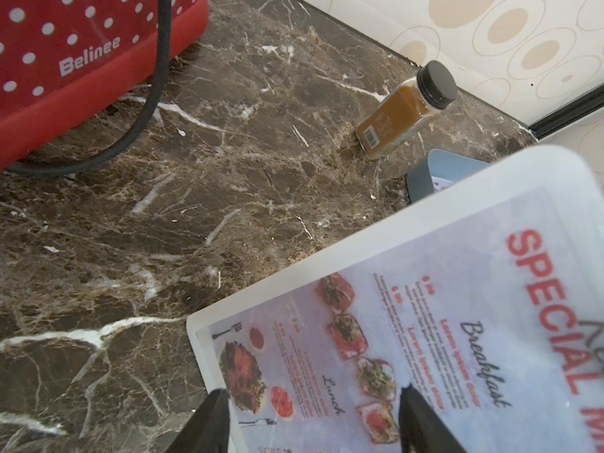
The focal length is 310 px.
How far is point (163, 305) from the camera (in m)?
0.209
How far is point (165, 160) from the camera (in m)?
0.239
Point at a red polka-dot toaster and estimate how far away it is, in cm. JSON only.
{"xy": [17, 44], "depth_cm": 13.9}
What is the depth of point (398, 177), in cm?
38.6
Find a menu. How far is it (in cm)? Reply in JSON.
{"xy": [469, 315], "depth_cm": 9.4}
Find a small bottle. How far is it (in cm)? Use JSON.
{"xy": [423, 95], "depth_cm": 29.2}
